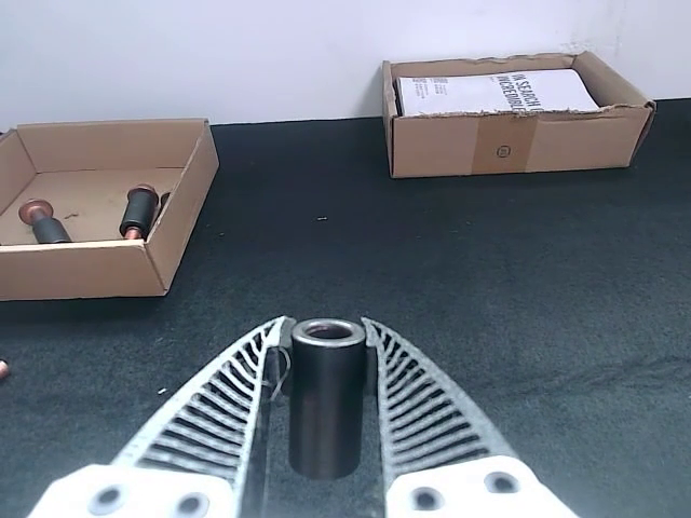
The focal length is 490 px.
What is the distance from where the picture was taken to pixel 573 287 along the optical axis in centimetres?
29.1

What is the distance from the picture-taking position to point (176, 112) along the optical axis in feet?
1.528

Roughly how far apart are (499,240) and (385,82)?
0.172m

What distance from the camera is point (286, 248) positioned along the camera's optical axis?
1.107ft

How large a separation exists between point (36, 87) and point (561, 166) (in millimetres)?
460

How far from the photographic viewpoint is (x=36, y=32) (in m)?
0.412

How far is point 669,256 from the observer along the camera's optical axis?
305 millimetres

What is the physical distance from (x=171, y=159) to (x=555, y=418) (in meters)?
0.337

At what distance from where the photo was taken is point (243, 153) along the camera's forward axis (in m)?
0.443

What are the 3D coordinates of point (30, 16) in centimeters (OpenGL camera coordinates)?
(-25.8, 19.3, -40.3)

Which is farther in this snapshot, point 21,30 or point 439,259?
point 21,30

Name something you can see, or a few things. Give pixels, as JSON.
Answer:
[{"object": "black sleeve", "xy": [327, 405]}]

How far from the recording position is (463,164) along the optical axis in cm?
38.5

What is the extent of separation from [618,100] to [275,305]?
306 mm

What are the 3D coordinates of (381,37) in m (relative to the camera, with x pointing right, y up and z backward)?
(0.034, 0.185, -0.426)

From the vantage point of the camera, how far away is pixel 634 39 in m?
0.428

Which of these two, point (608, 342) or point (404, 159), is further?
point (404, 159)

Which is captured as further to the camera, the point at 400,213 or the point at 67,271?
the point at 400,213
